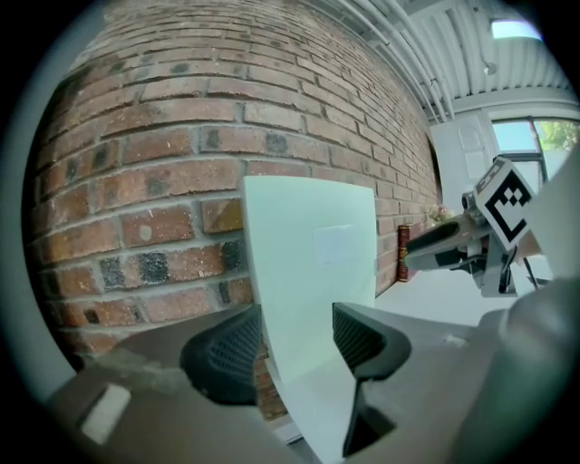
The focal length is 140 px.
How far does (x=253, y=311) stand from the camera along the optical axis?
84 mm

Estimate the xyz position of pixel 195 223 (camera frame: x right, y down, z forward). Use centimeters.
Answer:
(-13.3, -1.6, 16.1)

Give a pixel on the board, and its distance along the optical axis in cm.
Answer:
(314, 254), 17.6 cm

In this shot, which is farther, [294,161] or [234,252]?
[294,161]

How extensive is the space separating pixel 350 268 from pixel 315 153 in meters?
0.224

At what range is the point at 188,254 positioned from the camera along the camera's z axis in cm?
15.8

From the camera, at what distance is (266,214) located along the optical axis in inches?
5.63

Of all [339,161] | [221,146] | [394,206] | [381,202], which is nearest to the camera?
[221,146]

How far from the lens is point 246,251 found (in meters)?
0.197

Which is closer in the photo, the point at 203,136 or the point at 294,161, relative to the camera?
the point at 203,136

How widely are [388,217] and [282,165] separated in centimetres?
37.9

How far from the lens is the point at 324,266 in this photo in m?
0.187

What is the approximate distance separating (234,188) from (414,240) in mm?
305

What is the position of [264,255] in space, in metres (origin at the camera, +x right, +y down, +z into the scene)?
(-0.032, 0.022, 0.145)

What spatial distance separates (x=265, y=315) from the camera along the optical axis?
150 millimetres

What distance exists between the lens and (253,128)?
184mm

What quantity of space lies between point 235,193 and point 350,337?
8.07 inches

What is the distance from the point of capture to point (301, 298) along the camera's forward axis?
171 millimetres
